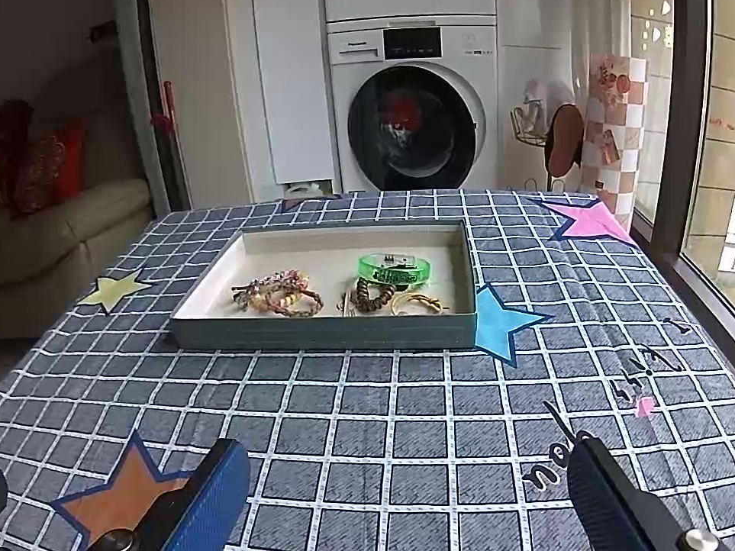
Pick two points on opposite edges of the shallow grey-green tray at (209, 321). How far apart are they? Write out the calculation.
True size: about 30.3 cm
Edges: (192, 288), (474, 283)
Size in pixels = sqrt((474 - 192)^2 + (288 - 283)^2) = 282 px
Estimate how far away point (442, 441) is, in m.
0.32
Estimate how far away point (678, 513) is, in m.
0.25
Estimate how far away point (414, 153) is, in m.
1.55
